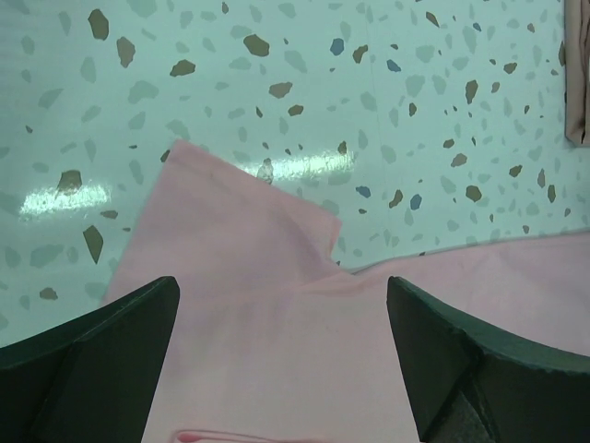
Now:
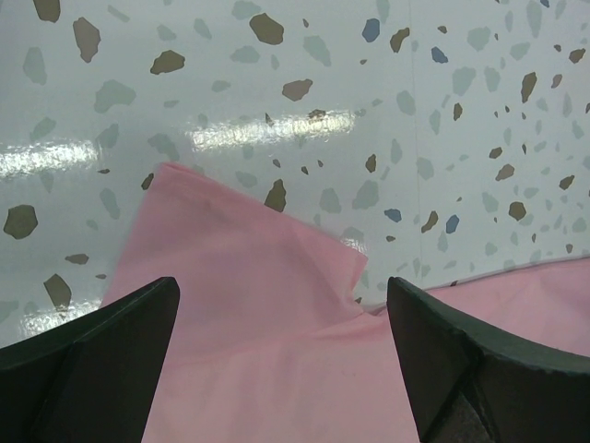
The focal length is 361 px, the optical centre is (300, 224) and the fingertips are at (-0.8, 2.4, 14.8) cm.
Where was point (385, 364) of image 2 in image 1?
[364, 320]
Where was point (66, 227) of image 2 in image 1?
[103, 188]
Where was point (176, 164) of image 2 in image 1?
[188, 143]
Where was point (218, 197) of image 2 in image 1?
[219, 170]
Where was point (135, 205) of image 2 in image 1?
[155, 173]
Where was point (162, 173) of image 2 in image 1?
[176, 150]
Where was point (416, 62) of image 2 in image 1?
[374, 70]
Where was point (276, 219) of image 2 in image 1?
[265, 189]
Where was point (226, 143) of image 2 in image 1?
[226, 128]
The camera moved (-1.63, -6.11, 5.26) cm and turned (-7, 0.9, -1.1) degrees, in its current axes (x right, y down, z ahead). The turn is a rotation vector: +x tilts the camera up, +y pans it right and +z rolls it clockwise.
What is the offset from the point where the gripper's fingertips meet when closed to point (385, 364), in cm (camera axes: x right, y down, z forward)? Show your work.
Match in image 1: (364, 320)
Lens distortion: small
Corrected for the turn = (364, 320) rotated by (7, -0.9, 1.1) degrees = (355, 275)
Disparity in y = 275 - 364 = -89 px
Pixels from centre = 275 - 224 = 51 px
Depth = (focal length * move down - pixels from centre * move ahead) / disparity = (361 * (-6.11) - 51 * 5.26) / (-89) = (-2205.71 - 268.26) / (-89) = -2473.97 / (-89) = 27.8 cm
Right of the camera = (x - centre x) * depth / focal length = (385 - 300) * 27.8 / 361 = 6.5 cm
Down from the camera = (y - centre y) * depth / focal length = (364 - 224) * 27.8 / 361 = 10.8 cm
From the fingertips = (right, down, depth) - fingertips = (6.5, 10.8, 27.8) - (-0.8, 2.4, 14.8) = (7.3, 8.4, 13.0) cm
Between the fingers? no
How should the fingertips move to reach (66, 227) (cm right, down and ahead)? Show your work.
Match in image 1: (103, 188)
Lens distortion: small
Corrected for the turn = (103, 188) rotated by (7, -0.9, 1.1) degrees = (93, 138)
Disparity in y = 138 - 227 = -89 px
Pixels from centre = 138 - 224 = -86 px
Depth = (focal length * move down - pixels from centre * move ahead) / disparity = (361 * (-6.11) - (-86) * 5.26) / (-89) = (-2205.71 - (-452.36)) / (-89) = -1753.35 / (-89) = 19.7 cm
Right of the camera: about -12.9 cm
Down from the camera: about 0.2 cm
From the fingertips = (right, down, depth) - fingertips = (-12.9, 0.2, 19.7) - (-0.8, 2.4, 14.8) = (-12.1, -2.2, 4.9) cm
Between the fingers? no
